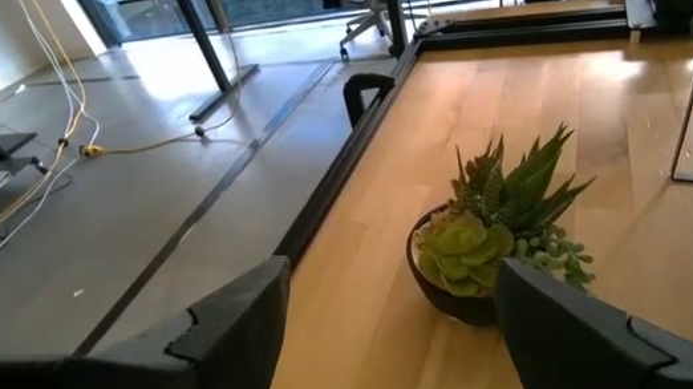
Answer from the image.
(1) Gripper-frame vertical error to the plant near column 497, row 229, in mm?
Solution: 64 mm down
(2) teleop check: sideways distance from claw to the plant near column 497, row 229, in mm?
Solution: 88 mm right
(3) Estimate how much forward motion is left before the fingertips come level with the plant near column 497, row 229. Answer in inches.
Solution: about 6.9 in
